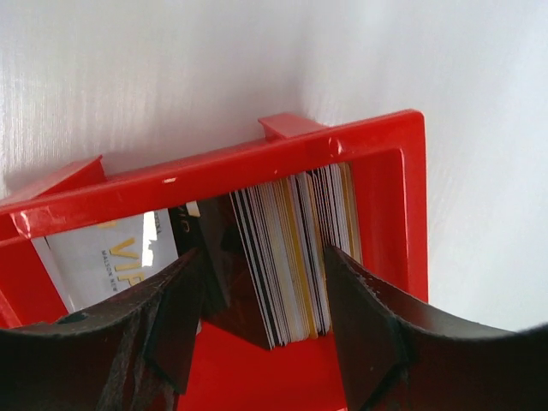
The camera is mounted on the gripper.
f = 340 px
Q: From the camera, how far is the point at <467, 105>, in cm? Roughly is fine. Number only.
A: 19
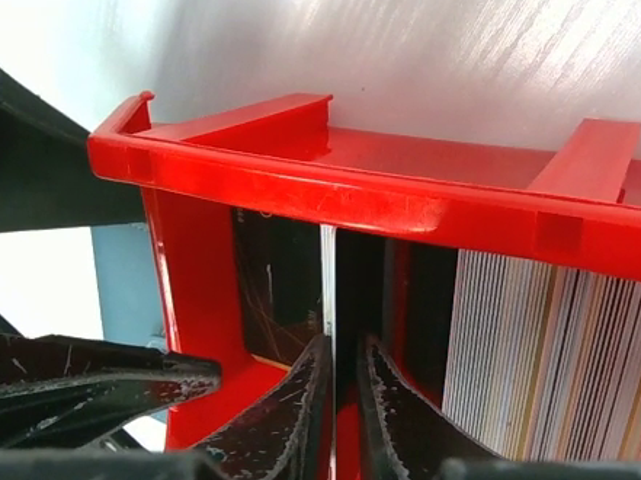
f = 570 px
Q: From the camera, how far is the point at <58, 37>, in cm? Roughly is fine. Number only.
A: 24
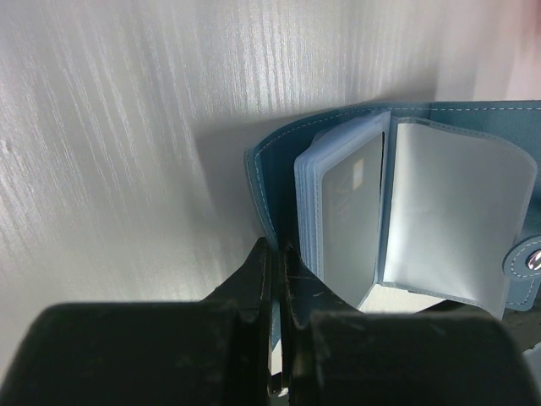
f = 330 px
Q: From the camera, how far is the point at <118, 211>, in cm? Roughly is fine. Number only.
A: 12
